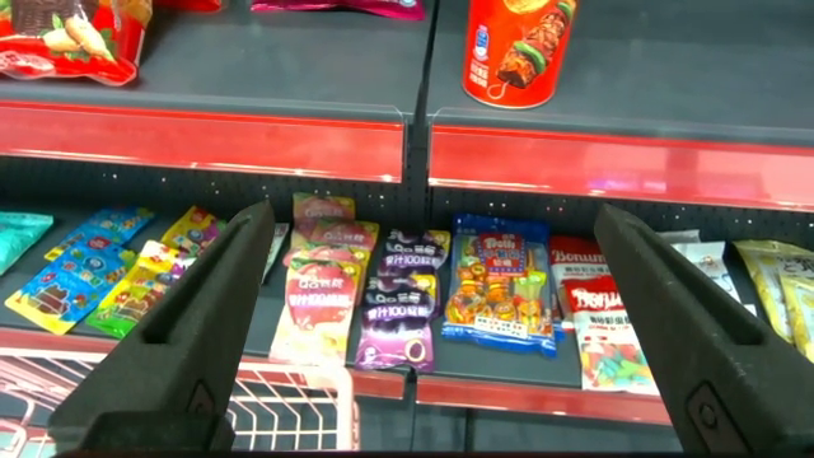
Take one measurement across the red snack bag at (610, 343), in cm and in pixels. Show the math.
True size ≈ 16.0 cm
Edge pixels: (598, 277), (620, 390)
Size in the image = sqrt((620 - 598)^2 + (390 - 277)^2) = 115 px
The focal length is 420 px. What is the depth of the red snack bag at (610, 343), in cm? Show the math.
Depth = focal length * true size / size in the image = 420 * 16.0 / 115 = 58.4 cm
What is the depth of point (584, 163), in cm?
27.0
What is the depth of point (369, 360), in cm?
57.9
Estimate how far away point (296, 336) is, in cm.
59.7
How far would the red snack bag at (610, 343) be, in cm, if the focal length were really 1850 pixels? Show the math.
Depth = focal length * true size / size in the image = 1850 * 16.0 / 115 = 257.4 cm
